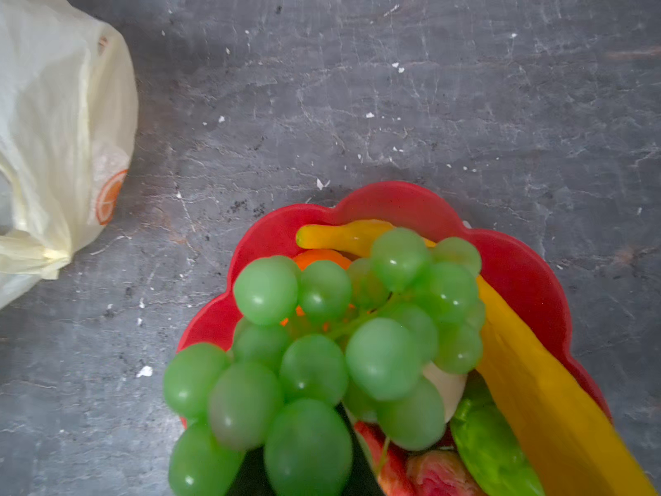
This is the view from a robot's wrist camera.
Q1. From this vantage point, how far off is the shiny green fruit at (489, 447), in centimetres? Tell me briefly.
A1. Close to 15.1 centimetres.

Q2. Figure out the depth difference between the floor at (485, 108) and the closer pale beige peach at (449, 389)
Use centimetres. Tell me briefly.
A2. Estimated 10.2 centimetres.

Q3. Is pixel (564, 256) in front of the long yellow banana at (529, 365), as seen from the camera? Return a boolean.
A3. false

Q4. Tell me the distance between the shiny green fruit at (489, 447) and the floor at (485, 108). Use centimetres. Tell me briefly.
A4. Estimated: 24.7 centimetres.

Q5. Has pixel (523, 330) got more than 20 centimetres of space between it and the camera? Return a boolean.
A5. false

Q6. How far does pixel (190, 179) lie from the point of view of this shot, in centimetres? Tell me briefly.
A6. Roughly 24.6 centimetres from the viewpoint.

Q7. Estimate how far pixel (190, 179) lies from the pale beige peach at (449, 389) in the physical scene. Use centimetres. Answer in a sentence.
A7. My estimate is 25.0 centimetres.

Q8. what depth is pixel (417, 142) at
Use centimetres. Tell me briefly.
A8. 25.5 centimetres from the camera.

